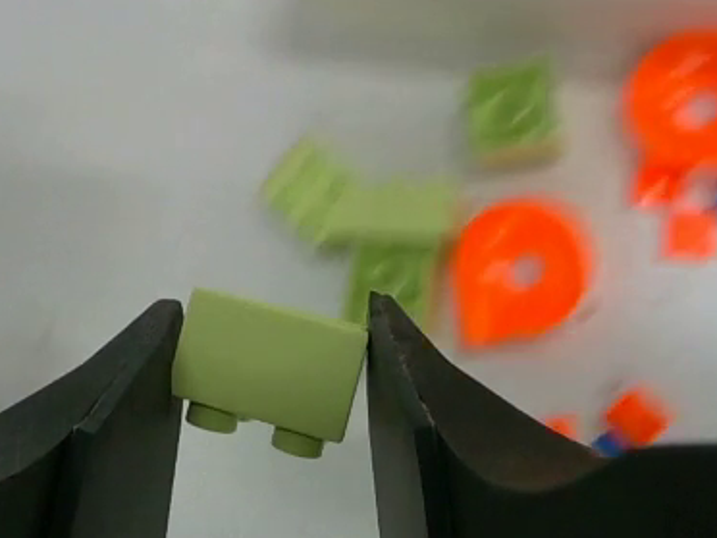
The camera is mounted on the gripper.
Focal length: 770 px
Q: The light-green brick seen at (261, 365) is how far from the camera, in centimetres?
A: 12.3 cm or so.
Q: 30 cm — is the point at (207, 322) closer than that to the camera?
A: yep
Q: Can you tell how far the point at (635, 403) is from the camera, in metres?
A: Roughly 0.265 m from the viewpoint.
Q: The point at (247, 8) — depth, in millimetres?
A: The point at (247, 8) sits about 357 mm away.
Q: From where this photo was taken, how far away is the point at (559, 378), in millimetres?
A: I'd estimate 276 mm.
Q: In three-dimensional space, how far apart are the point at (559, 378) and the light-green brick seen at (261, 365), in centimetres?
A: ~17.8 cm
